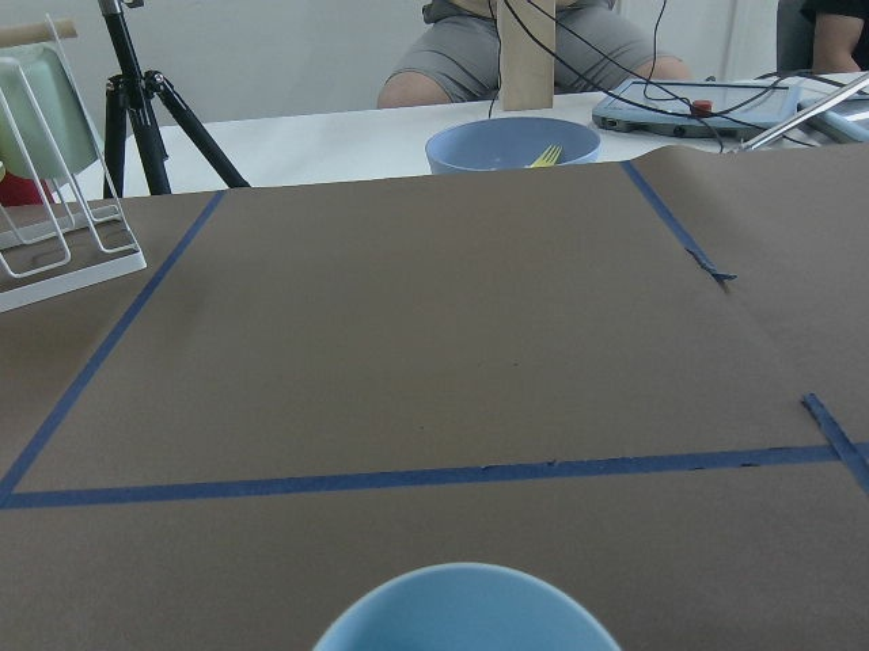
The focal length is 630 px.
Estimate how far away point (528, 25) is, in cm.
107.3
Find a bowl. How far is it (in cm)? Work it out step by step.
Position in the image: (498, 143)
Edge pixels: (425, 149), (597, 136)
Span in pixels = √((597 - 425)² + (149 - 136)²) = 172 px
True span ≈ 19.6 cm
Depth = focal length · true span / span in pixels = 630 · 19.6 / 172 = 71.8 cm
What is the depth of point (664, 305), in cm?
40.1
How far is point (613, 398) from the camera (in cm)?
33.2
